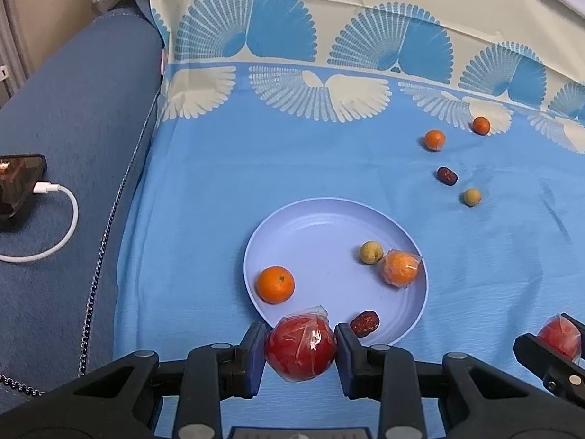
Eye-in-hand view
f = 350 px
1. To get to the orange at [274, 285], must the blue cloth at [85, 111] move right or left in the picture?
Right
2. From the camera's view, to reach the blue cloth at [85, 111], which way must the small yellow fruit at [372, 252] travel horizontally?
Left
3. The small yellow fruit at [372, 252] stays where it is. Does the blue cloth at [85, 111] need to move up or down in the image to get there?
Down
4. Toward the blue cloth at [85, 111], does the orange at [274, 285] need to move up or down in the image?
Up
